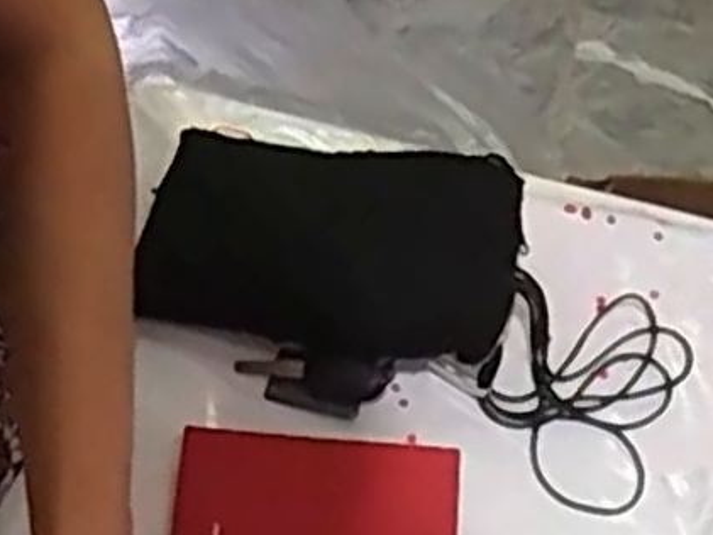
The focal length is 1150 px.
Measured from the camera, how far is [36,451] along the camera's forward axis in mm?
434

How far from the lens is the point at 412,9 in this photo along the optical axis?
63.51 inches

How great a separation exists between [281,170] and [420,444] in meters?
0.16

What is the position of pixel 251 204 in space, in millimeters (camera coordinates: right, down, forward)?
(-55, -33, 607)

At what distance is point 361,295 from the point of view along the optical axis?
568mm

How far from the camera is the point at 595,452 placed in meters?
0.58

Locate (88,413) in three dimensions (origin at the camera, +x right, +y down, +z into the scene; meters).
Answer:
(-0.102, 0.056, 0.437)

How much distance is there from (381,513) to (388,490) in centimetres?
1.3

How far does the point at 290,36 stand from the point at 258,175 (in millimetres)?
1012

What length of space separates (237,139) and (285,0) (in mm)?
1041

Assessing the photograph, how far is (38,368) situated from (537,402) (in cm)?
26.5

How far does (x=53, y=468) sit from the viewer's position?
430 mm

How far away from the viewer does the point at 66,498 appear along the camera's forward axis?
1.407 feet

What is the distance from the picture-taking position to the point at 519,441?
1.916 feet

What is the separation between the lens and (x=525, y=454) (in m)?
0.58

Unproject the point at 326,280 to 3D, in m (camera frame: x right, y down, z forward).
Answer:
(-0.015, 0.007, 0.575)

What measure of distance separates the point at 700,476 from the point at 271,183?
10.46 inches

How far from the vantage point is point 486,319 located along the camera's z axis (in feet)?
1.83
